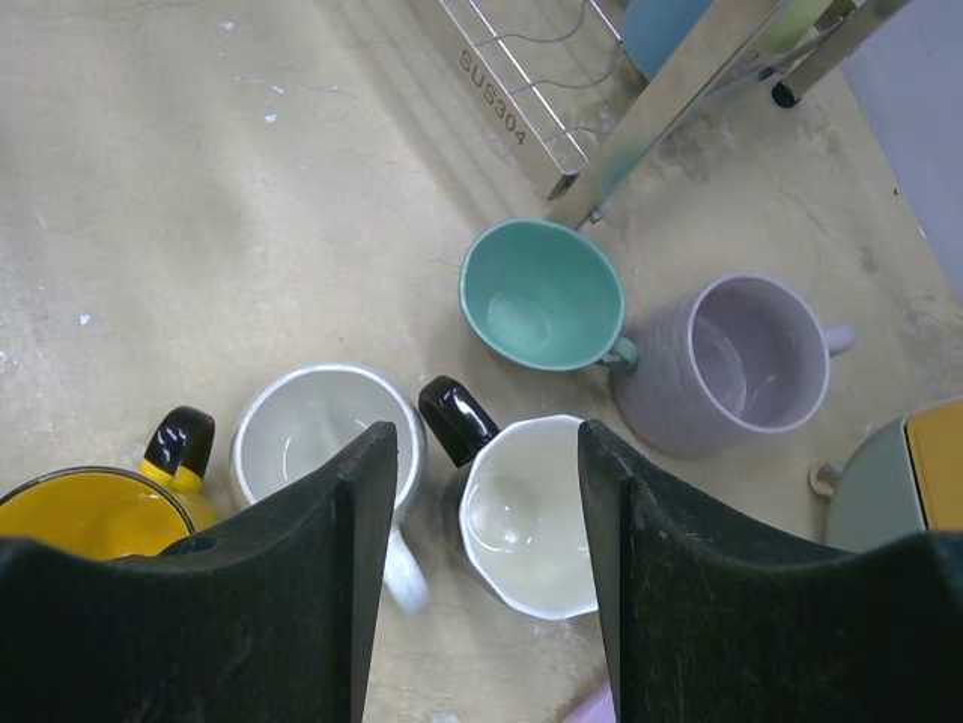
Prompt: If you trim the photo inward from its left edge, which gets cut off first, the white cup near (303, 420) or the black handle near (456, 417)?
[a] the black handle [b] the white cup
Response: [b] the white cup

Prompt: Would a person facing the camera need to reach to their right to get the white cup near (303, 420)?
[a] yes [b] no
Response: [a] yes

